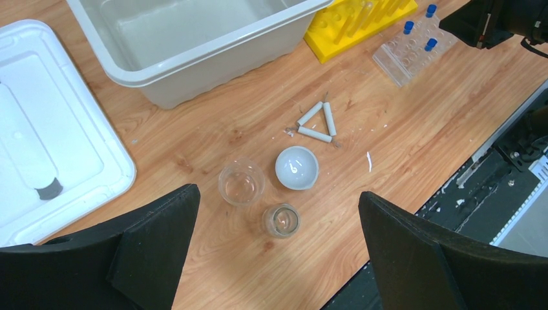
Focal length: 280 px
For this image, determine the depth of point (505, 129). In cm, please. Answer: 51.2 cm
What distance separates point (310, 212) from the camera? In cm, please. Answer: 42.1 cm
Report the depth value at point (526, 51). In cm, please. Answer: 56.0 cm
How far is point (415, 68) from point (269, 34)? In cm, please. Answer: 27.6 cm
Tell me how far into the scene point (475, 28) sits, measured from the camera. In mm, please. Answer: 394 mm
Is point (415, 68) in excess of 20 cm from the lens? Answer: yes
